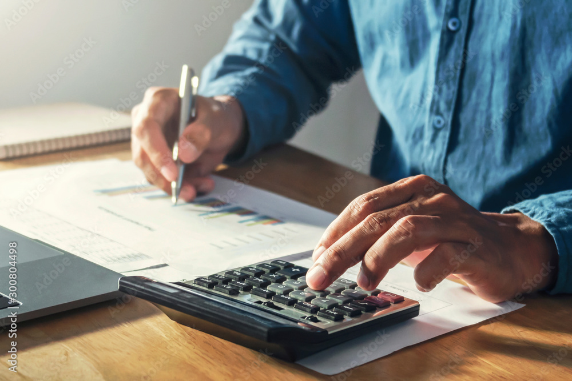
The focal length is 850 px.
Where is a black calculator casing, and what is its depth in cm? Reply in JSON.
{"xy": [249, 319], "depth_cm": 47.8}
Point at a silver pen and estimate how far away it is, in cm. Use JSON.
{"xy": [183, 120], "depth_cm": 83.8}
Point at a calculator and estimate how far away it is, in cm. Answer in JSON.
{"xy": [274, 307], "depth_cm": 51.8}
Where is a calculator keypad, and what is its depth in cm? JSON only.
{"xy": [299, 297], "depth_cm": 52.8}
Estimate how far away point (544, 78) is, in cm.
78.4
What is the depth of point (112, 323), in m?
0.53
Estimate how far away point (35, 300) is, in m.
0.53
